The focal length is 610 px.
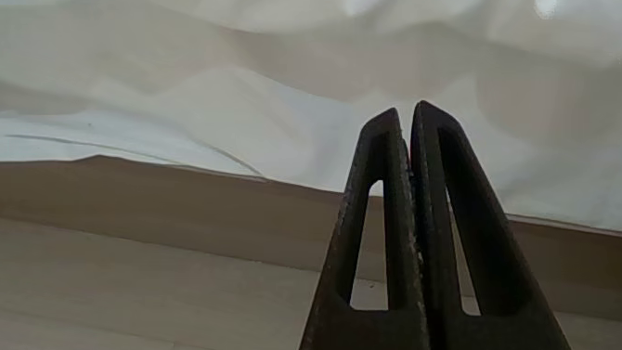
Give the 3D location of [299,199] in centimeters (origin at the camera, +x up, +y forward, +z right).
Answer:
(-2.4, 62.3, -1.1)

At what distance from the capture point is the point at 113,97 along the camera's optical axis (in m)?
0.534

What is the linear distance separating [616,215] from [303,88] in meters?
0.264

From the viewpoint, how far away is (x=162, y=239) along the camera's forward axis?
0.813 m

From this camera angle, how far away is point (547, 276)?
646mm

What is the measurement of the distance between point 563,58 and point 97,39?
0.348m

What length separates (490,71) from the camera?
0.409 m

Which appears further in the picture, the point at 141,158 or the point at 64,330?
the point at 64,330

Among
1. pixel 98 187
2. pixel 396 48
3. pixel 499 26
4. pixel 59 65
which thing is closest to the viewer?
pixel 499 26

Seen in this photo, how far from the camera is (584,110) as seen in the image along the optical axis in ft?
1.332

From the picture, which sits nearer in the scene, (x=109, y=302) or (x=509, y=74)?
(x=509, y=74)

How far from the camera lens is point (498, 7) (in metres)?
0.330

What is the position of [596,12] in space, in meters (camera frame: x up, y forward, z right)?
(0.088, 0.314, 0.155)

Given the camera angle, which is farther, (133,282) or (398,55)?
(133,282)

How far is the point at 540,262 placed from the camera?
617mm

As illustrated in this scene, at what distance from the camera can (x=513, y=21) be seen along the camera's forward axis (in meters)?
0.336

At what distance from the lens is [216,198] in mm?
664

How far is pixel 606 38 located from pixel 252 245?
1.701 ft

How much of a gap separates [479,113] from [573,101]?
65 mm

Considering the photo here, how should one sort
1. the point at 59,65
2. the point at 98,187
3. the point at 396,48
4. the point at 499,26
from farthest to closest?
the point at 98,187 → the point at 59,65 → the point at 396,48 → the point at 499,26

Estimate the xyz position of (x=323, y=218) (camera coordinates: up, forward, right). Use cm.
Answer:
(-4.6, 64.9, 1.5)

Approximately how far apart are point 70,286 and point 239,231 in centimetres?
25.5

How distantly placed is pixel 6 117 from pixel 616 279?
0.634 meters
